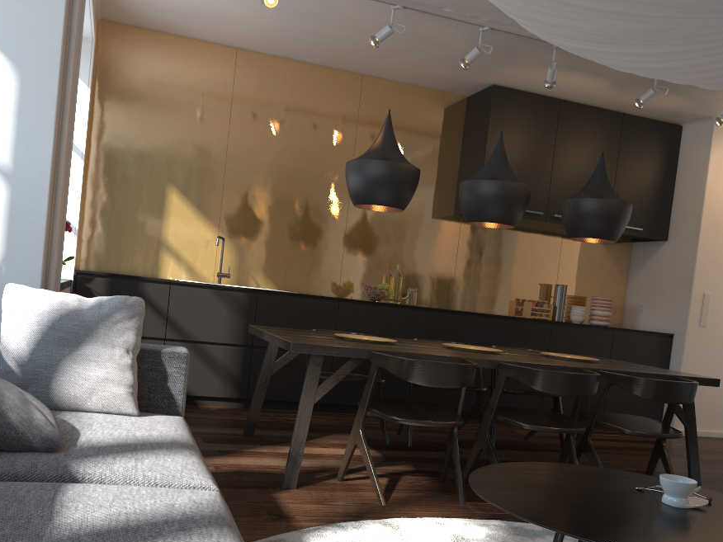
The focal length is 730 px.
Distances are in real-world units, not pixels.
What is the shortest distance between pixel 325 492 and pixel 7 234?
1.75m

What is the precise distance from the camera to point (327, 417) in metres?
5.35

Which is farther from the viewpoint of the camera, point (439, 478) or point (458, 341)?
point (458, 341)

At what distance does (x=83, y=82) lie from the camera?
5175mm

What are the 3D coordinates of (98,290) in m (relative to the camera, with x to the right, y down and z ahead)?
(-1.81, 0.14, 4.99)

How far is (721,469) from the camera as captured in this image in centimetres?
500

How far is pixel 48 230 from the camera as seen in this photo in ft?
9.81

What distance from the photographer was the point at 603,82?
232 inches

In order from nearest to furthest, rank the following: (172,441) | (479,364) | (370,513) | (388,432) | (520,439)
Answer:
(172,441), (370,513), (479,364), (388,432), (520,439)

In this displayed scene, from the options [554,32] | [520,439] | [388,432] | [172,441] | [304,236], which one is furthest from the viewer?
[304,236]

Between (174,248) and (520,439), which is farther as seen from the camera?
(174,248)

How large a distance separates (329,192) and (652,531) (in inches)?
193

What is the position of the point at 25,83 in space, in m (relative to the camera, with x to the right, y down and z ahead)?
(-1.31, -0.73, 2.89)

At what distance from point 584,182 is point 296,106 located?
2583 mm

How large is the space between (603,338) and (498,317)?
1053mm

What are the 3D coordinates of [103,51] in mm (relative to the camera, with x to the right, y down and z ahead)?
(-1963, -1663, 5666)

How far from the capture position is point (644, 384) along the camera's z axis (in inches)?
144

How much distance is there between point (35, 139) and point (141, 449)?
151cm

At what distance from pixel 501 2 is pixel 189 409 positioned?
13.5 ft

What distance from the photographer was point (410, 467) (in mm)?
4016

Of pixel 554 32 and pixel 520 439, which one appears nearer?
pixel 554 32

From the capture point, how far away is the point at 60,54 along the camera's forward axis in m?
2.93

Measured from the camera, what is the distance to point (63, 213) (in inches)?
148
